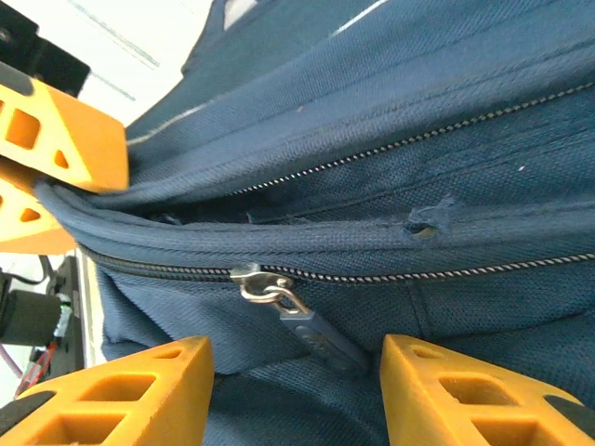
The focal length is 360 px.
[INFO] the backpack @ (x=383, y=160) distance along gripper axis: 0.6 in
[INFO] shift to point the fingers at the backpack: right: 0.8 in, then up: 1.9 in
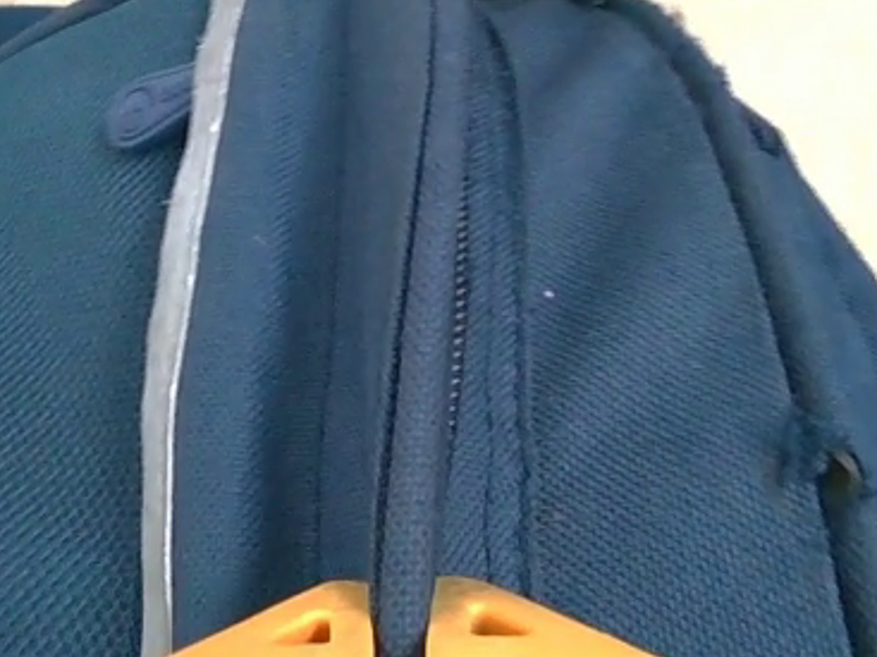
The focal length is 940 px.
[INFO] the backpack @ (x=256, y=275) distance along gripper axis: 1.7 in
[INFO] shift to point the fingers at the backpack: left: 0.8 in, then up: 0.7 in
